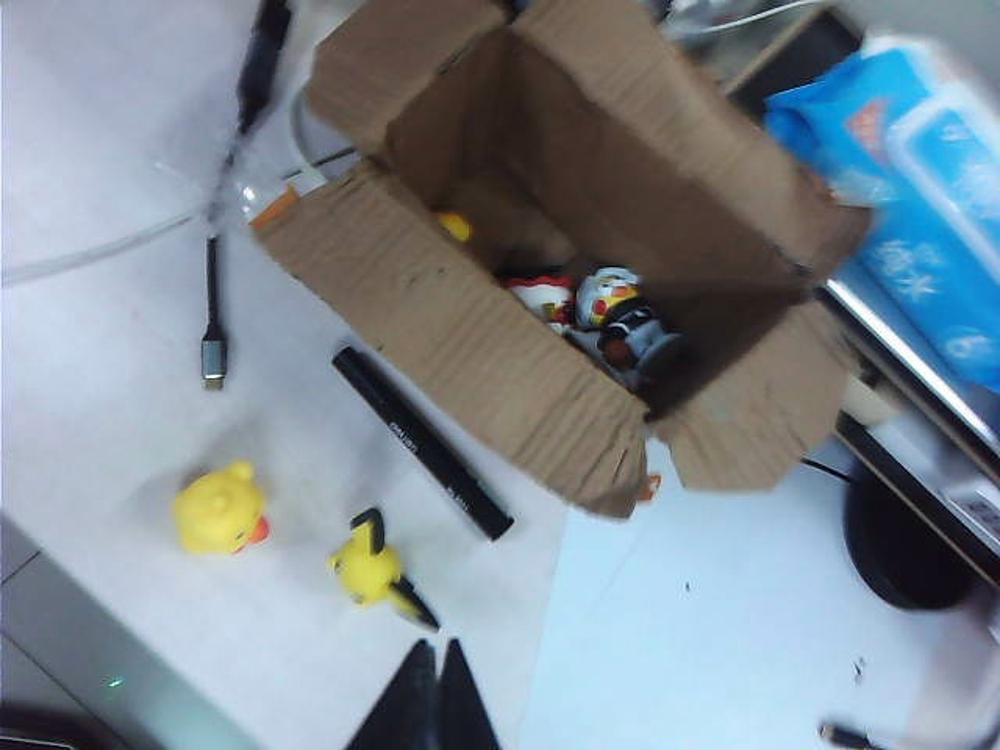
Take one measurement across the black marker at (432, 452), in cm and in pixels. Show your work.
Physical span ≈ 13.8 cm
Opposite edges: (341, 352), (504, 532)
Span in pixels = √((504 - 341)² + (532 - 352)²) = 243 px
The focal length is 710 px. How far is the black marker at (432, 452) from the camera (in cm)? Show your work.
Distance from the camera = focal length × physical span / span in pixels = 710 × 13.8 / 243 = 40.3 cm
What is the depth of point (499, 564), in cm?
40.7
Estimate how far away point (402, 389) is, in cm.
42.2
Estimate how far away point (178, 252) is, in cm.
40.8
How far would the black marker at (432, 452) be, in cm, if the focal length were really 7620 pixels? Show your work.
Distance from the camera = focal length × physical span / span in pixels = 7620 × 13.8 / 243 = 432.7 cm
